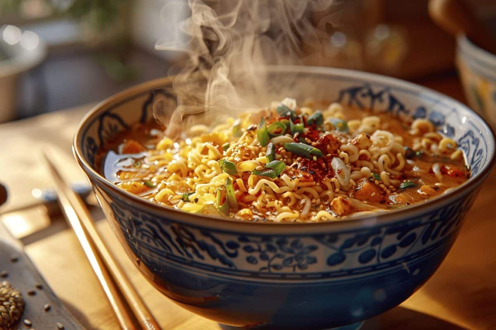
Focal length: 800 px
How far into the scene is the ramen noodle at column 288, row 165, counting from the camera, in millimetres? It's 361 millimetres away.
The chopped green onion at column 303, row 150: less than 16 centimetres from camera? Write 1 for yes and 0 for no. 0
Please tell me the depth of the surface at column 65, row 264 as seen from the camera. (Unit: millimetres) The depth is 403 millimetres.
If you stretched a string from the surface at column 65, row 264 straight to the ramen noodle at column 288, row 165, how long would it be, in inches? 5.1 inches or so.
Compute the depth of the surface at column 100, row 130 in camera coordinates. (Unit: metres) Close to 0.405 metres.
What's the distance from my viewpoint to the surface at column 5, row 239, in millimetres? 409 millimetres from the camera.
